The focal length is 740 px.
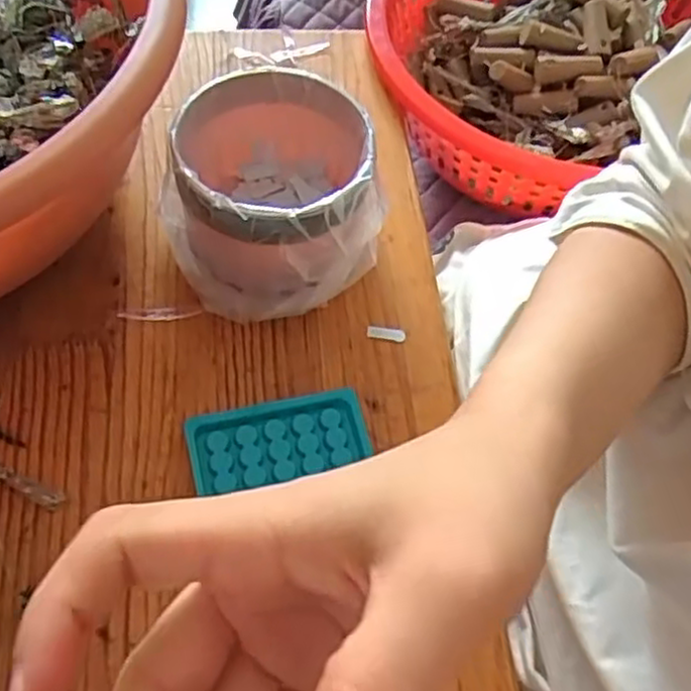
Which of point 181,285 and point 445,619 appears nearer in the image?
point 445,619

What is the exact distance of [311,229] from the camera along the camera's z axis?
15.28 inches

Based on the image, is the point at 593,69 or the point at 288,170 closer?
the point at 288,170

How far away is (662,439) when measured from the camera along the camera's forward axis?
34.8 centimetres

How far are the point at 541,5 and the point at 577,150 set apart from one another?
0.503ft

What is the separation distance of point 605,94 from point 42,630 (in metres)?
0.571

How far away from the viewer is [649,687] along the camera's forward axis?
32.6 centimetres

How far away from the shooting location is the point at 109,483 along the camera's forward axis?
1.254 feet

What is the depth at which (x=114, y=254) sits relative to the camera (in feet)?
1.481

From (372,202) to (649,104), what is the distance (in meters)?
0.152

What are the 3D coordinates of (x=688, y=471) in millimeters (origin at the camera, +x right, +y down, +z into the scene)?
(148, 53, 337)

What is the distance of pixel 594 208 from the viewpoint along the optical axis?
338mm

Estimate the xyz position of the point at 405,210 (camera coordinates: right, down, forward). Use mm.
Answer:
(40, -93, 500)

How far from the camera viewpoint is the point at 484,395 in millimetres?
220

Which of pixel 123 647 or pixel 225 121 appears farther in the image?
pixel 225 121

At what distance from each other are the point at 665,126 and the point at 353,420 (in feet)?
0.696

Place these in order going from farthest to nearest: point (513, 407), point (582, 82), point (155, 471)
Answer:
point (582, 82), point (155, 471), point (513, 407)

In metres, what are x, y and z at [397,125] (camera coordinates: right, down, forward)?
(0.039, -0.165, 0.538)

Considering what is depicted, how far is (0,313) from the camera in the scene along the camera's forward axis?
1.395ft

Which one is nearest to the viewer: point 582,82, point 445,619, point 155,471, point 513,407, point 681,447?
point 445,619

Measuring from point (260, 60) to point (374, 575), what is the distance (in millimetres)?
482

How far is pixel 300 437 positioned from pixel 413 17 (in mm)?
458

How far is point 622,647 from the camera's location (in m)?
0.336
